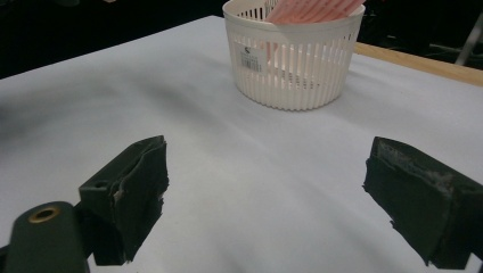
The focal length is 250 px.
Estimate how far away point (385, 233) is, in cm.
17.5
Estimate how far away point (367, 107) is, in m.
0.29
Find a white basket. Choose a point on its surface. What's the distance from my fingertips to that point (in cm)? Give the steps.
Where the fingertips would meet: pixel (260, 150), depth ≈ 11.2 cm
White basket: pixel (291, 58), depth ≈ 25.0 cm
Forward = object depth − fingertip depth = 25.0 − 11.2 = 13.8 cm
Right of the fingertips ≈ 4.2 cm
Down from the fingertips ≈ -8.5 cm
Distance = √(forward² + right² + down²) = √(13.8² + 4.2² + (-8.5)²) = 16.7 cm
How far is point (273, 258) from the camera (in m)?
0.17
